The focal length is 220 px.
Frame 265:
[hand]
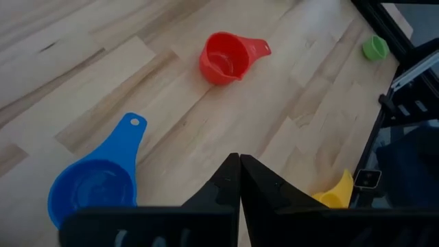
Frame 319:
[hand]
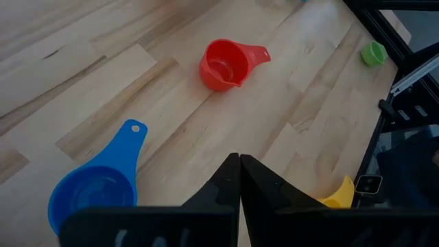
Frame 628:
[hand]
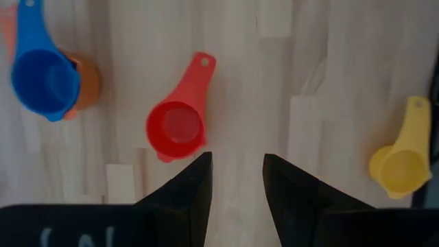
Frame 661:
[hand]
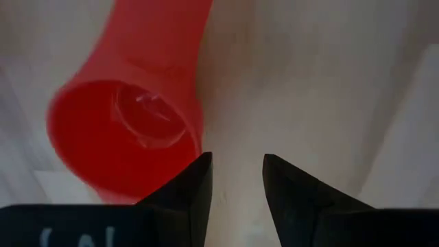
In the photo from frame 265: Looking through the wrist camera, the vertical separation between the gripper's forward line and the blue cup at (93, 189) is 10.1cm down.
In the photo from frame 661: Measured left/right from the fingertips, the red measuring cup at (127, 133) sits 7.2cm to the left.
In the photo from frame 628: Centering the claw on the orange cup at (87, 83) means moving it 17.9cm to the left and 1.0cm up.
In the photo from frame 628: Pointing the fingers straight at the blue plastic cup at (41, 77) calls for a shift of 24.2cm to the left and 1.7cm up.
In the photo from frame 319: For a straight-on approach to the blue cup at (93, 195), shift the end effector 15.9cm to the left and 10.8cm down.
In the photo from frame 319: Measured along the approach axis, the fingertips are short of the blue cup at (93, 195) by 11.5cm.
